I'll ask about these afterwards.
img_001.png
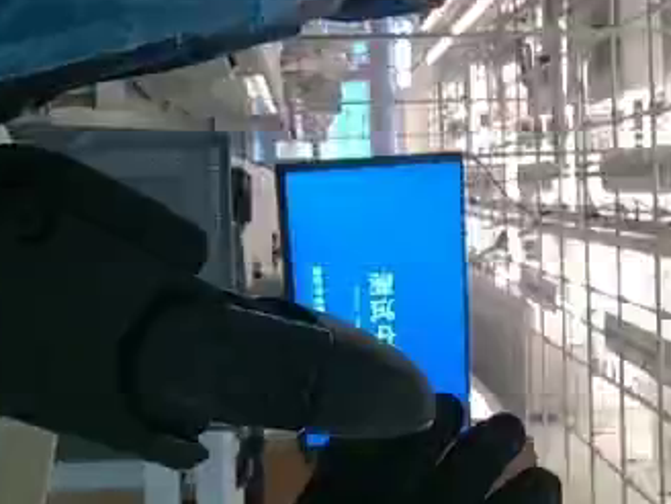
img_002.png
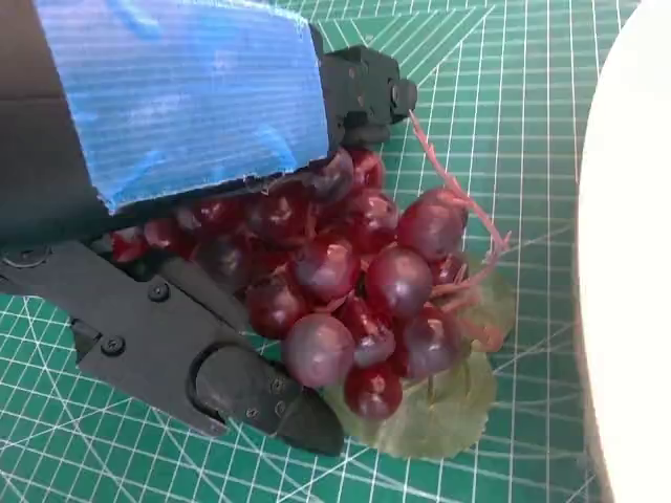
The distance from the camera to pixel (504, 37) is 0.7 ft.
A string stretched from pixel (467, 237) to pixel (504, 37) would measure 0.4 ft.
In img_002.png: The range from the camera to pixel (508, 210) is 0.5 ft.
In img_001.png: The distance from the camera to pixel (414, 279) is 4.9 ft.
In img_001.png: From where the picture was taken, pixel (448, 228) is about 4.8 ft away.
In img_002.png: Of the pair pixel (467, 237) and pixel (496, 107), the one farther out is pixel (496, 107).
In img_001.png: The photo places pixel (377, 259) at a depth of 4.8 ft.
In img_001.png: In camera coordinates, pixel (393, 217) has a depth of 4.8 ft.
